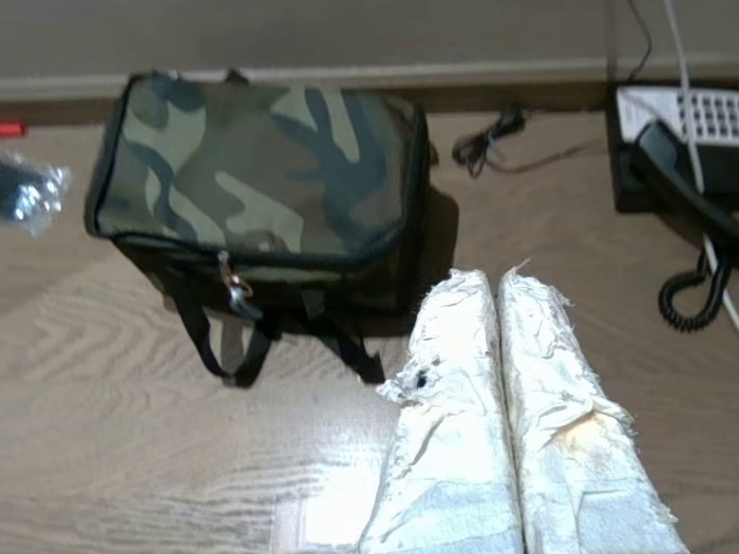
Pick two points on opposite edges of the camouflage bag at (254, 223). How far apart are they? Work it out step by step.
Real size ≈ 32.6 cm
Edges: (239, 385), (268, 84)
Apparent size = √((268 − 239)² + (385 − 84)²) = 302 px
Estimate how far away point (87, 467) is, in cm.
73.3
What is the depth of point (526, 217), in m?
0.834
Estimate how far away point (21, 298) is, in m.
0.819
